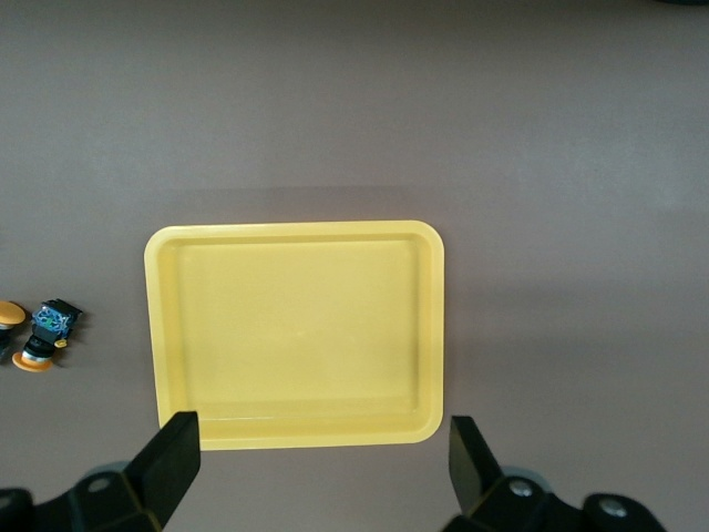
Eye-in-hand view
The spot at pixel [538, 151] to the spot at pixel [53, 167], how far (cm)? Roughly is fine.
56 cm
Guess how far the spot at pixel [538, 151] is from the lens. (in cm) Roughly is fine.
50 cm
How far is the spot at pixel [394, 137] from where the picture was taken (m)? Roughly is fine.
0.49 m
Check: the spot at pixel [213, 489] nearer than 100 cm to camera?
yes
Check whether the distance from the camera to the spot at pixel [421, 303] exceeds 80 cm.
no
